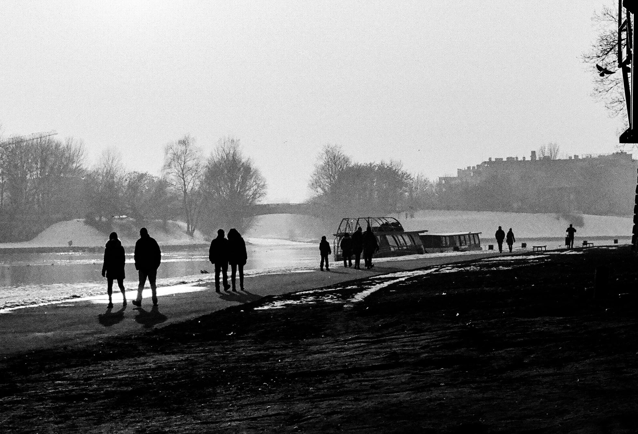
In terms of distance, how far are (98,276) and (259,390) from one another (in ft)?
118

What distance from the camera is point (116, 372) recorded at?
11200mm

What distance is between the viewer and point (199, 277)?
3590 cm

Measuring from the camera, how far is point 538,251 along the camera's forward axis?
184 feet

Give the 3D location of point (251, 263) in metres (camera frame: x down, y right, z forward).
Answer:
(2.72, -3.94, 60.41)

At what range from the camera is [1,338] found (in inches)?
585

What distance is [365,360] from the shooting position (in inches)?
443

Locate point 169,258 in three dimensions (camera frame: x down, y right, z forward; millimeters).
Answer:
(2914, -10540, 73156)

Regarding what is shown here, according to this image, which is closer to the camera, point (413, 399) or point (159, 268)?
point (413, 399)

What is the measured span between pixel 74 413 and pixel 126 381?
5.70 feet

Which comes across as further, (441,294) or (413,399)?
(441,294)

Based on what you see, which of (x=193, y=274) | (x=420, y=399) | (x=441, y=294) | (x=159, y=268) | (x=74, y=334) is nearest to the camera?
(x=420, y=399)

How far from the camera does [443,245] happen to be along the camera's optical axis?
77.6 meters

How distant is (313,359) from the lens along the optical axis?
1163 centimetres

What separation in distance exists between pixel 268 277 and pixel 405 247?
36.4 meters

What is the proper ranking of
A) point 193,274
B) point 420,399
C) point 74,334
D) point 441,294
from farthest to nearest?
point 193,274, point 441,294, point 74,334, point 420,399

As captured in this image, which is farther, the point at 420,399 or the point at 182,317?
the point at 182,317

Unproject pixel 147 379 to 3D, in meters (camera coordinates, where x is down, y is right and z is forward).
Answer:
(1.67, -1.76, 10.60)

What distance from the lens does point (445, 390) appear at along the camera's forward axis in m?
8.90

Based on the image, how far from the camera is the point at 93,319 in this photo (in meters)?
17.8

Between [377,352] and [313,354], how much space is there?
0.76 metres

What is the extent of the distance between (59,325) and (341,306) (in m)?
5.05

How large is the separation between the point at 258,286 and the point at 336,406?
59.7 ft
